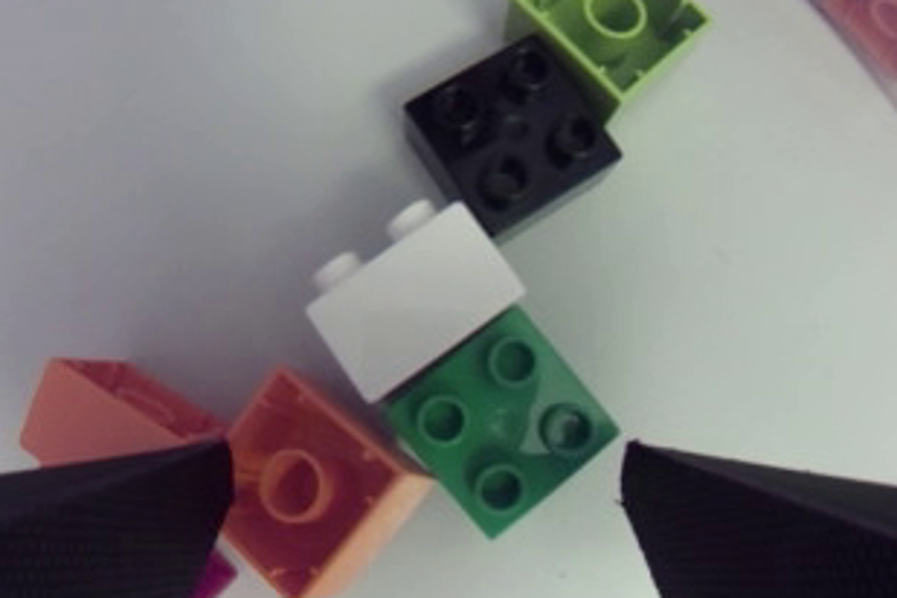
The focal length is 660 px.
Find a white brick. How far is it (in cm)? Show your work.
Location: (416, 297)
Edge pixels: (331, 350), (487, 238)
Size in pixels = √((487 − 331)² + (350 − 238)²) = 192 px
Physical size ≈ 3.1 cm
Distance = focal length × physical size ÷ size in pixels = 660 × 3.1 ÷ 192 = 10.7 cm
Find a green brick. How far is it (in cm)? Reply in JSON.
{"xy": [506, 416], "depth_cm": 11.5}
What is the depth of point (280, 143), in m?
0.142
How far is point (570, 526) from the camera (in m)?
0.133
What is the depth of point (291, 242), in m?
0.140
